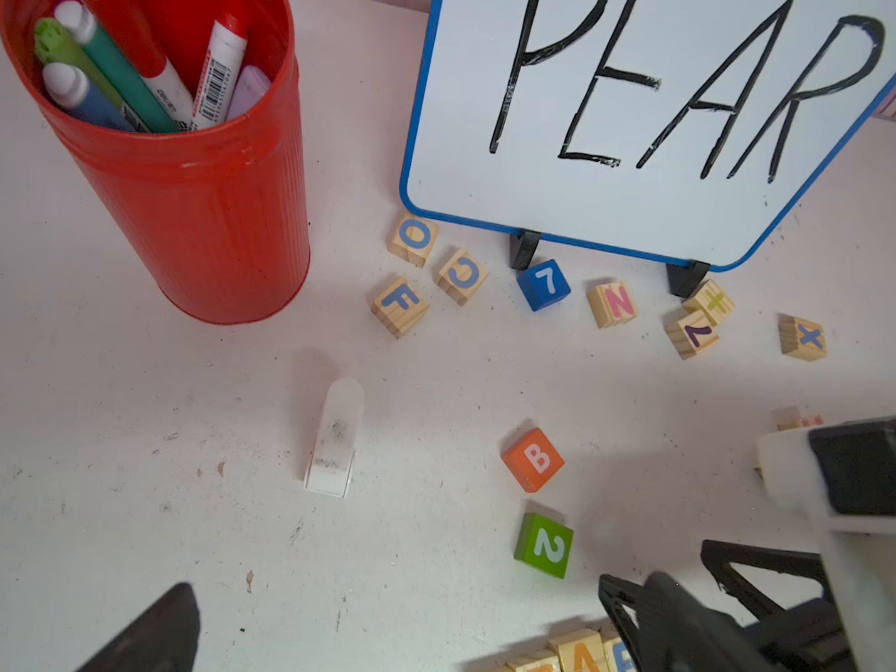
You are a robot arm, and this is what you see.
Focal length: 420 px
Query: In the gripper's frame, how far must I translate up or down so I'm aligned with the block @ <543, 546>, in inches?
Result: You'd move 5.1 in down.
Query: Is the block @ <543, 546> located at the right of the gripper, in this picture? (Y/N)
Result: Y
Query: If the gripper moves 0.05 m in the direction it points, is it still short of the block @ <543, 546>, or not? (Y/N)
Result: Y
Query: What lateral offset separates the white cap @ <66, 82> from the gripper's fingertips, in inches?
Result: Best guess: 5.1 in left.
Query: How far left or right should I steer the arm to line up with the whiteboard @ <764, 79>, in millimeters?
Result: 232 mm right, roughly.
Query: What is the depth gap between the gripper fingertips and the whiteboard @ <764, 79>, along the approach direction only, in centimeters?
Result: 25.4 cm along the approach axis.
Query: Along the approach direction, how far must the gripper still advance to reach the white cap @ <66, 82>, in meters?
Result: Around 0.129 m forward.
